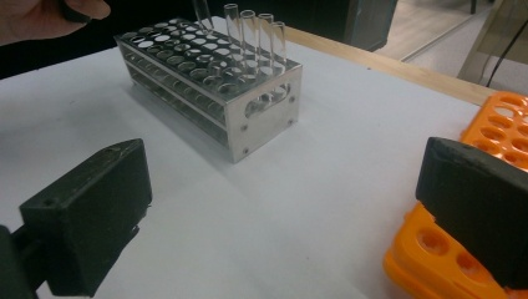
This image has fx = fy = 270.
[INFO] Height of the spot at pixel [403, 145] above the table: 0.0 cm
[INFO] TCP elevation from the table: 12.0 cm
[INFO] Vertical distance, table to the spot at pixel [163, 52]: 7.2 cm
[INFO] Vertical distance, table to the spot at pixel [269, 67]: 7.4 cm
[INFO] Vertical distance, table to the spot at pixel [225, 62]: 7.3 cm
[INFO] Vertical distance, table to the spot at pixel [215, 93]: 7.3 cm
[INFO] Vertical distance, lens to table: 20.2 cm
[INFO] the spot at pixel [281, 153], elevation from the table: 0.0 cm
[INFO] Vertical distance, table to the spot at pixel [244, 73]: 7.4 cm
